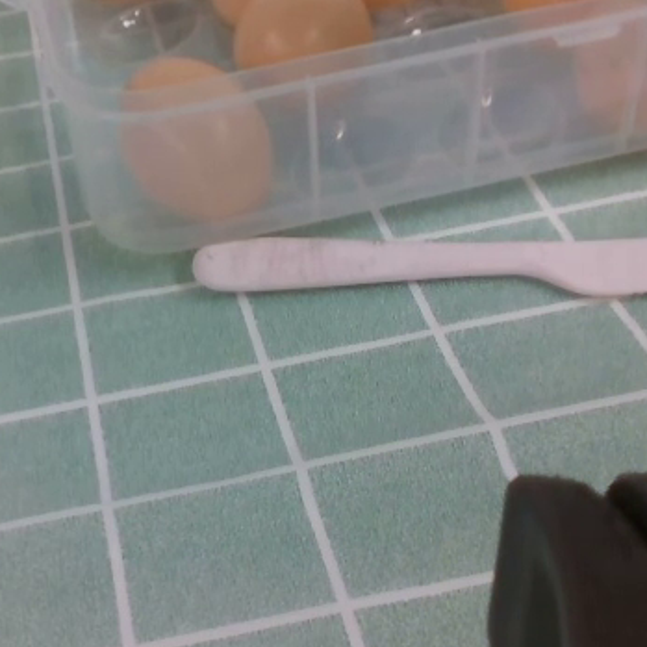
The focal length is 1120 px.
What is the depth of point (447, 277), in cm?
30.9
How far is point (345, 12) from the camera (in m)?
0.34
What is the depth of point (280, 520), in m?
0.26
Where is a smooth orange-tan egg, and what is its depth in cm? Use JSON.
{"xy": [199, 160], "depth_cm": 29.7}
